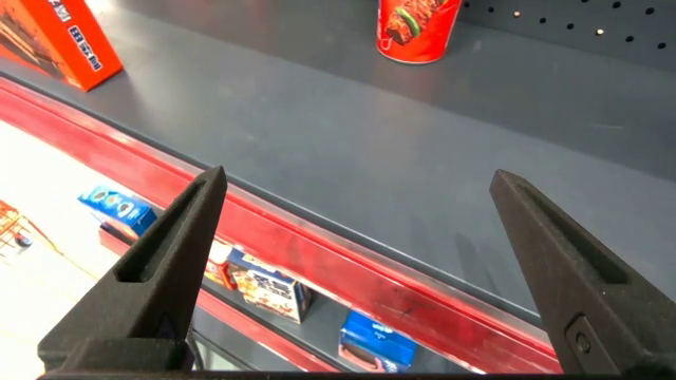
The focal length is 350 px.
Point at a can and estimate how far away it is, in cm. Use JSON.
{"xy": [416, 21], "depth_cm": 30.8}
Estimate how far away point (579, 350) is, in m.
0.079
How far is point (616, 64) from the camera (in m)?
0.335
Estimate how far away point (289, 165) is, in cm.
25.7
